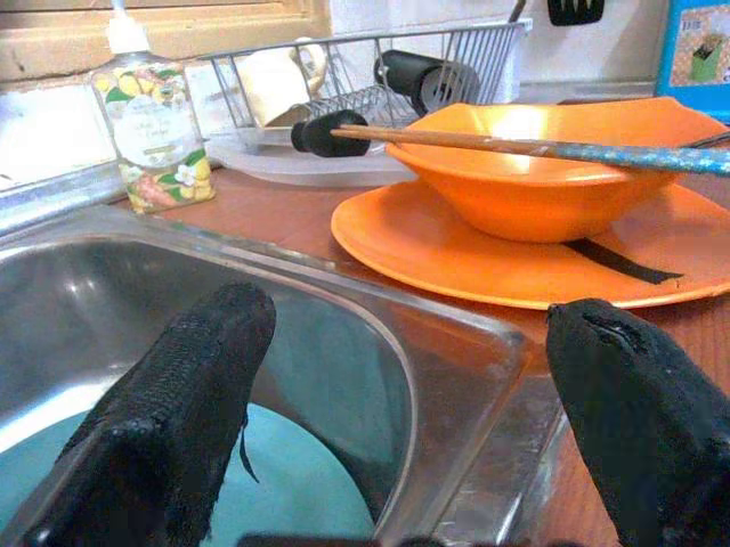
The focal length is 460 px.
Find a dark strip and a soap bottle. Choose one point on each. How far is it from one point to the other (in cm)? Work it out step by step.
Dark strip: pixel (586, 247), depth ≈ 25.3 cm
Soap bottle: pixel (140, 88), depth ≈ 37.1 cm
Gap in the image plane ≈ 33.4 cm
Depth gap = 37.1 - 25.3 = 11.8 cm
Straight-line distance = sqrt(gap in the image plane^2 + depth gap^2) = sqrt(33.4^2 + 11.8^2) = 35.4 cm
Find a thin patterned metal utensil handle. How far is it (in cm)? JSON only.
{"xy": [688, 160], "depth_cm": 17.4}
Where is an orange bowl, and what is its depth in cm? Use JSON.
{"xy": [541, 199], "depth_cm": 21.2}
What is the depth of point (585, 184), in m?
0.196
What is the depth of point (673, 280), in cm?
21.7
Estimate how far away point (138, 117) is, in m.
0.378
